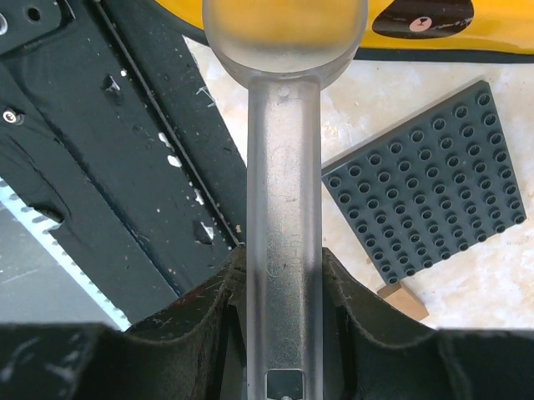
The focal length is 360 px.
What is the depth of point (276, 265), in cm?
11.5
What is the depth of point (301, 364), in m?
0.110
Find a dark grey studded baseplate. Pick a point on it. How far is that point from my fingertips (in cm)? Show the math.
Where the fingertips would meet: pixel (284, 252), depth: about 14.9 cm
Dark grey studded baseplate: pixel (422, 187), depth: about 27.0 cm
Ahead = object depth - fingertip depth = 27.0 - 14.9 = 12.1 cm
Right of the fingertips: about 10.0 cm
Down from the fingertips: about -3.1 cm
Distance = sqrt(ahead^2 + right^2 + down^2) = sqrt(12.1^2 + 10.0^2 + (-3.1)^2) = 16.0 cm
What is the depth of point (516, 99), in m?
0.251
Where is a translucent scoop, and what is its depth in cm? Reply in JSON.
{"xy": [284, 42], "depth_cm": 11.6}
